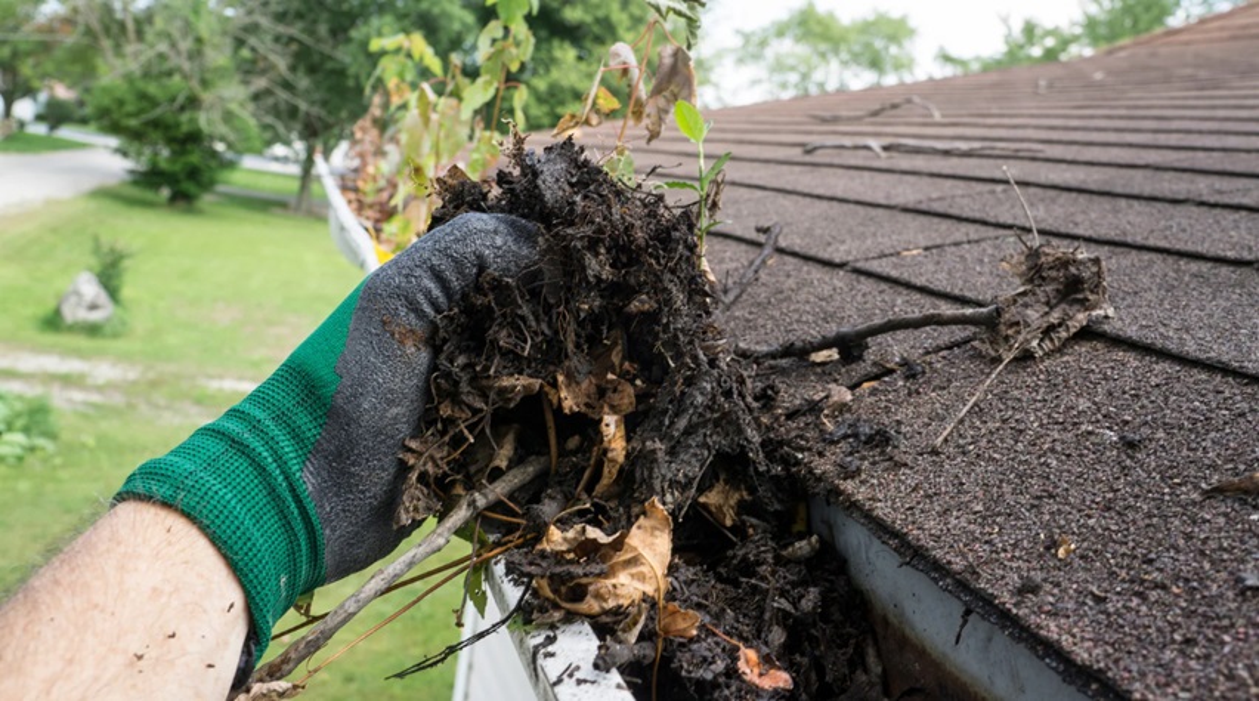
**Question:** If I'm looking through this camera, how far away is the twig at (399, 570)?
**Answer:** 48.7 cm

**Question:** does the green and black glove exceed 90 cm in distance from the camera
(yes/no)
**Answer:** no

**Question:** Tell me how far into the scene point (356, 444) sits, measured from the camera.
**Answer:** 50.0 cm

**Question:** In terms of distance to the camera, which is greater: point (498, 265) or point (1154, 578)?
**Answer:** point (498, 265)

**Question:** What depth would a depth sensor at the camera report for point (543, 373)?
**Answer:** 50.6 cm

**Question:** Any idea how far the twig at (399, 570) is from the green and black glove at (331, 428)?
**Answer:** 6.8 cm

